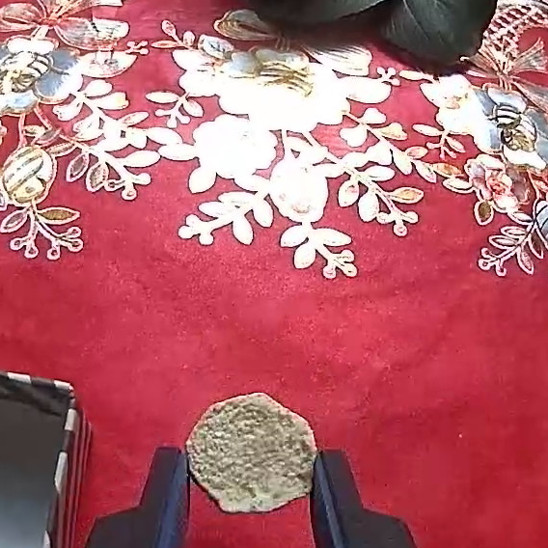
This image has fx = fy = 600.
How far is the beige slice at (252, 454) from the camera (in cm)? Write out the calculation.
Real size ≈ 2.4 cm
Opposite edges: (234, 398), (270, 509)
Apparent size = √((270 - 234)² + (509 - 398)²) = 117 px
Depth = focal length × real size / apparent size = 600 × 2.4 / 117 = 12.3 cm
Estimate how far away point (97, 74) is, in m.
0.22
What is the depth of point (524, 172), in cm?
22.8
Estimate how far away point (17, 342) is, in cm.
17.0
